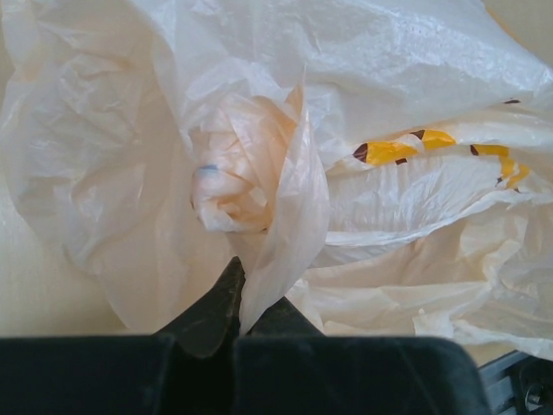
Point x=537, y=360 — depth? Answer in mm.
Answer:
Its depth is about 399 mm.
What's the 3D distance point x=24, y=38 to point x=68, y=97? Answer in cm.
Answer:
~3.9 cm
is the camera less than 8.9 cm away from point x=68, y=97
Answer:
No
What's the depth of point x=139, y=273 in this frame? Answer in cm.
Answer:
I'd say 20.9 cm.
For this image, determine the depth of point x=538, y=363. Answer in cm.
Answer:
It's 39.8 cm away.
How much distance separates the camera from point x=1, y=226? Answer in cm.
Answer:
The camera is 19.1 cm from point x=1, y=226.
